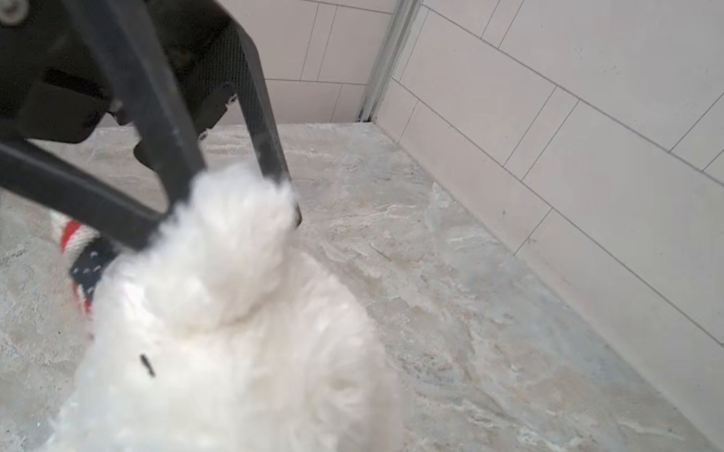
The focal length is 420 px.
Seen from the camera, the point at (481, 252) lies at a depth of 68 centimetres.
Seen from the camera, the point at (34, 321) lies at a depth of 32 centimetres.
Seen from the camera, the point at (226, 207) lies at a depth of 8 centimetres.
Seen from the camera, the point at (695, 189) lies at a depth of 58 centimetres.
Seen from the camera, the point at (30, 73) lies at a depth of 9 centimetres.
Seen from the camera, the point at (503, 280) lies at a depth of 64 centimetres.
